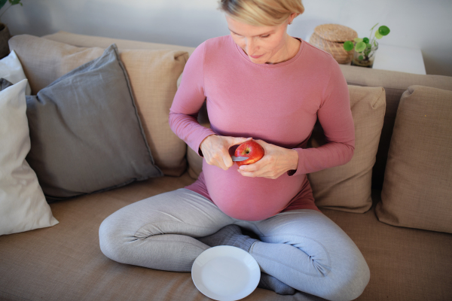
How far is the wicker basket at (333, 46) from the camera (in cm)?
144.3
